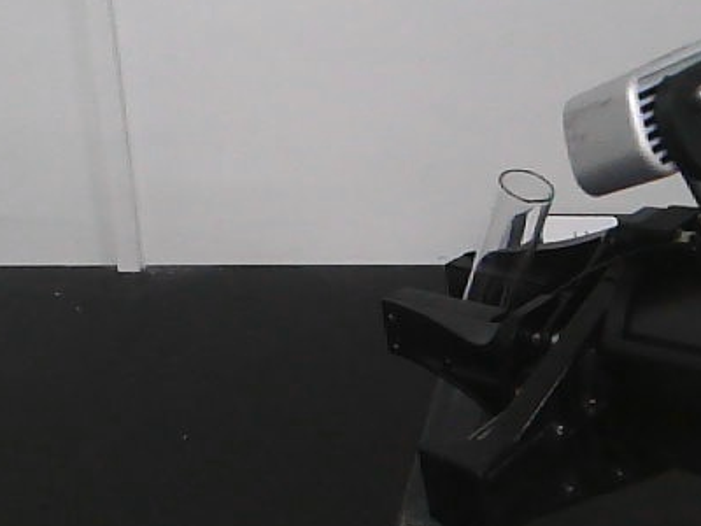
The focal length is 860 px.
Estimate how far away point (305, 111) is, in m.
0.931
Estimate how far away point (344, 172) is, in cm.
95.9
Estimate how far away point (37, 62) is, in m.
0.909
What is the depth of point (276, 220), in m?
0.989
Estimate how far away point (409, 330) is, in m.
0.288
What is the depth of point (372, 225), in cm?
98.5
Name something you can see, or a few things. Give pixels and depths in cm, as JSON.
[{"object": "tall clear test tube", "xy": [531, 191], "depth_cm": 96.7}]
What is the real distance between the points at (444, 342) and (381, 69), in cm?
65.7
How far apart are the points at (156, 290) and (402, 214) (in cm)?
28.9
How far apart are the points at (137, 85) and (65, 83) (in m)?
0.078
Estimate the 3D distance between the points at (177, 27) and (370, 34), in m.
0.199
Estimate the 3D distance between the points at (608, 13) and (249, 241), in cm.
46.5
